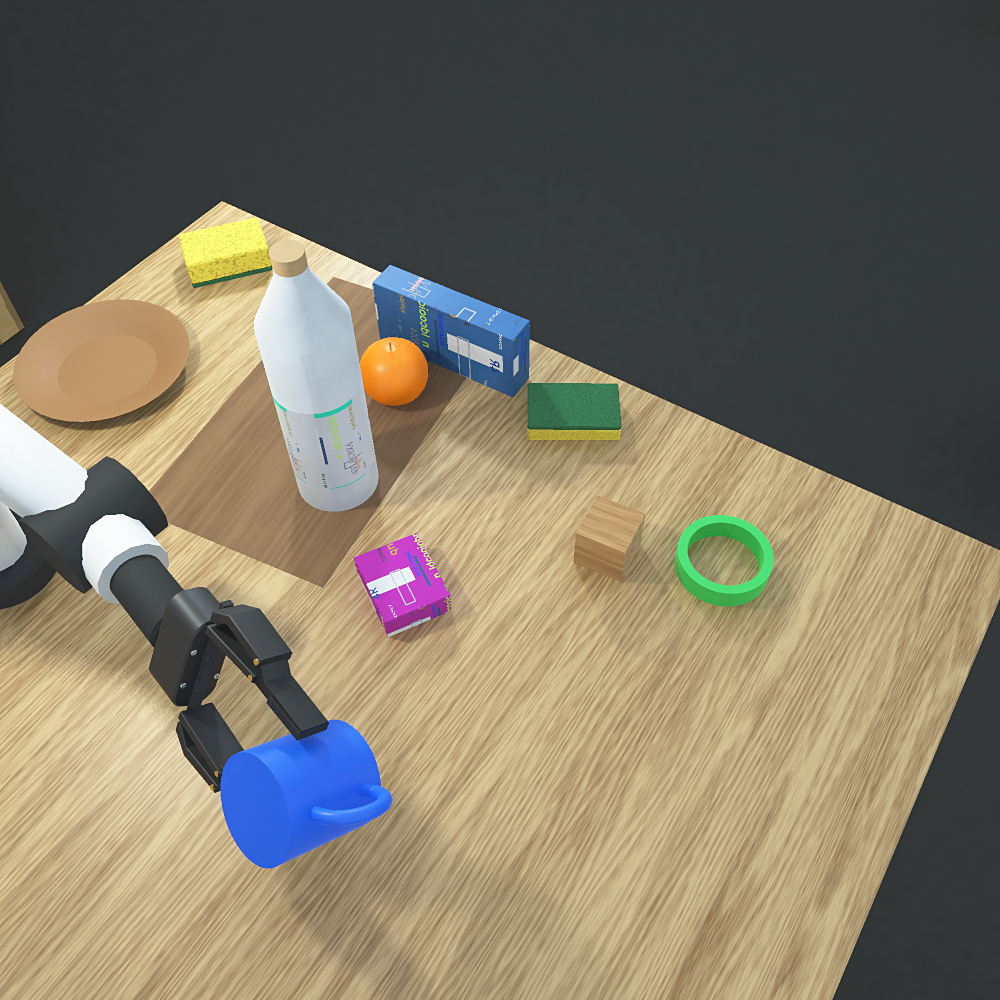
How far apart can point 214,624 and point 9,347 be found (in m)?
1.798

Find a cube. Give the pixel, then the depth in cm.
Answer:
(608, 538), 97.4 cm

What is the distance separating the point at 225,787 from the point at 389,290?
63.0cm

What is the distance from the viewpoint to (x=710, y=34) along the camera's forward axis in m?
3.025

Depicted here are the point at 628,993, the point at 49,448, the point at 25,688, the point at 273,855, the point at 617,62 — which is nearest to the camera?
the point at 273,855

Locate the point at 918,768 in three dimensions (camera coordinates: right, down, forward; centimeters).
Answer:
(37.2, 23.8, 88.4)

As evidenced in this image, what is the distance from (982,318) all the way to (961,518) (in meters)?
0.596

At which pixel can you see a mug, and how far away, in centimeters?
(300,793), 65.6 centimeters

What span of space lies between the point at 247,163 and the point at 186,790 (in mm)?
2148

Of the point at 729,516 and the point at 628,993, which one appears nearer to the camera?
the point at 628,993

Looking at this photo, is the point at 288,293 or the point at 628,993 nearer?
the point at 628,993

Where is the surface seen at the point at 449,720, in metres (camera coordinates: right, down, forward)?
(-0.046, 0.203, 0.916)

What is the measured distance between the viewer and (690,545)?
1028mm

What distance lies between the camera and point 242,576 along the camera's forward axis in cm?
101.4

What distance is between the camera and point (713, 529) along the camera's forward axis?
3.372 feet

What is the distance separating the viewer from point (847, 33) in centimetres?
302.0

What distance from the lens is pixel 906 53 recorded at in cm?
294.7

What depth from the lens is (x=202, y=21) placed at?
3.104 metres

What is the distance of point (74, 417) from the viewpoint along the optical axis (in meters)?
1.121
